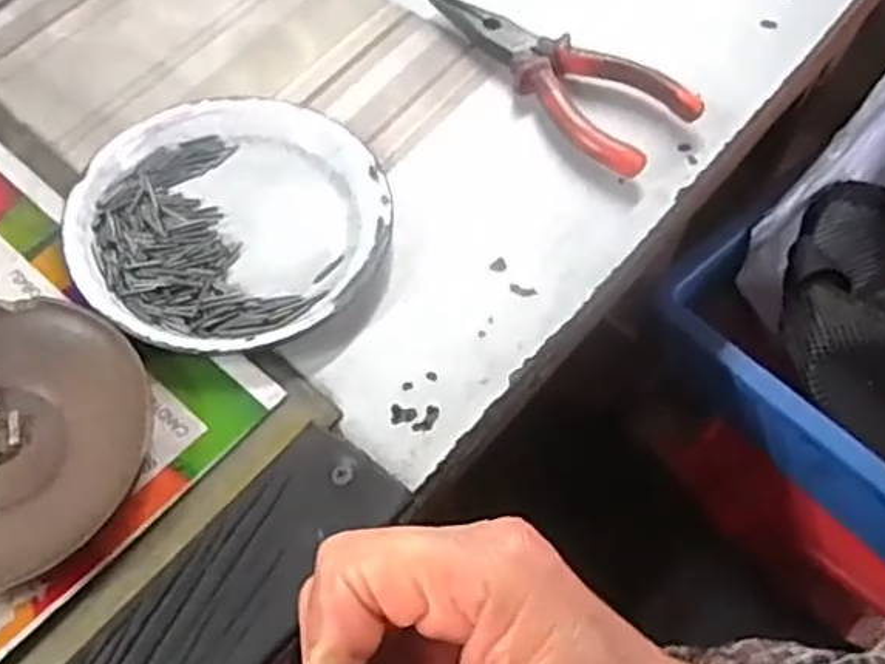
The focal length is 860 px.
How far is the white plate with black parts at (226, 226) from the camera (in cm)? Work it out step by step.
Opposite edges: (62, 226), (393, 226)
Real size ~ 14.4 cm
Size in the image = 393 - 62 = 331 px
Distance = focal length * real size / size in the image = 860 * 14.4 / 331 = 37.4 cm
